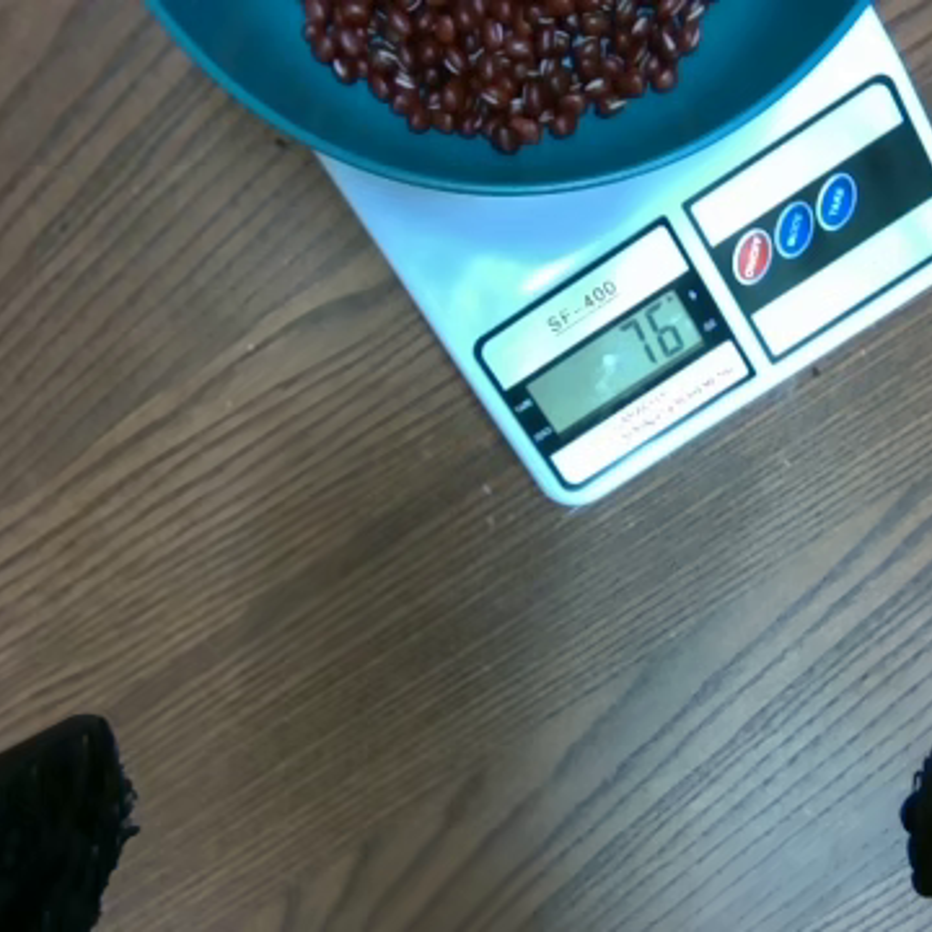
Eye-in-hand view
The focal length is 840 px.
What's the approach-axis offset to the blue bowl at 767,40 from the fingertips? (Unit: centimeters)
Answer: 14.5 cm
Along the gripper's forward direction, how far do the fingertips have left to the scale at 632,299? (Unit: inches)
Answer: 6.9 in
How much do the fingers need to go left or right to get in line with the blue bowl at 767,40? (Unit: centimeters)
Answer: Right by 5.4 cm
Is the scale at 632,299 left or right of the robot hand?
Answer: Right
